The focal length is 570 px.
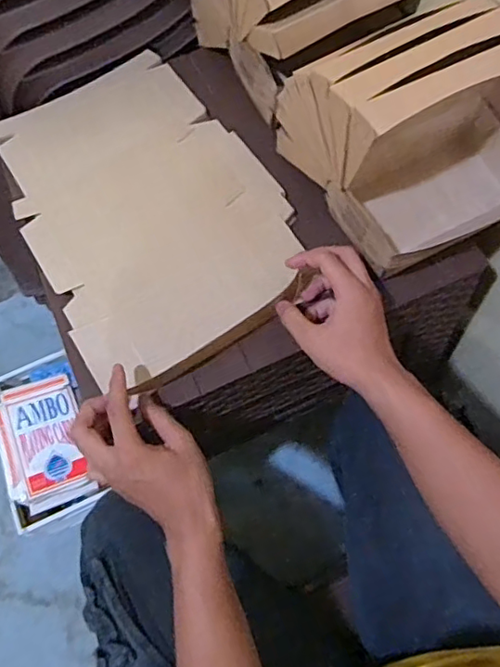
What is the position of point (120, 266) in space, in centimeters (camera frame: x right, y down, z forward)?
(-14.2, -7.3, 62.0)

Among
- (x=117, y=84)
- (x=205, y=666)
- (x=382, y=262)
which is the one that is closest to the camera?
(x=205, y=666)

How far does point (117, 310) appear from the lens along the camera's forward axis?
0.596m

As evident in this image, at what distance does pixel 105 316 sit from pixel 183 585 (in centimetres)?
27.1

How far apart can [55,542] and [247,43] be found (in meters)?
0.885

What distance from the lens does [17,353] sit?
1.262 metres

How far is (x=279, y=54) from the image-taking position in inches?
23.18

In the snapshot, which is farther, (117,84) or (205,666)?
(117,84)

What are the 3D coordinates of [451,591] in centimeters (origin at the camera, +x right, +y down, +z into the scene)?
(19.8, 25.4, 58.0)

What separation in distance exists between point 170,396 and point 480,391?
49.8cm

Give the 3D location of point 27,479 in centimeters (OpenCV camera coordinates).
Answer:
(-39.5, 25.7, 101.4)

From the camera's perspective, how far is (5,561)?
1.078m

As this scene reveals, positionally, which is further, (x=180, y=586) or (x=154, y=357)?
(x=154, y=357)

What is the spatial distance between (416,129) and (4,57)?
1.631ft

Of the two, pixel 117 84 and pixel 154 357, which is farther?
pixel 117 84

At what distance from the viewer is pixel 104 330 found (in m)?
0.586

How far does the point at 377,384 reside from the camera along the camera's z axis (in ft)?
1.641

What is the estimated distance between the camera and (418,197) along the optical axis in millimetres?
612

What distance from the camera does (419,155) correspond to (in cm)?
61.5

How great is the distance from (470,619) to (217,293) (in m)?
0.402

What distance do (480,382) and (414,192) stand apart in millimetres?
352

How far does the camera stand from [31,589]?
3.423 ft

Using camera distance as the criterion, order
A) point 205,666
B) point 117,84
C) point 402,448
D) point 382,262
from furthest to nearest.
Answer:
point 117,84
point 382,262
point 402,448
point 205,666
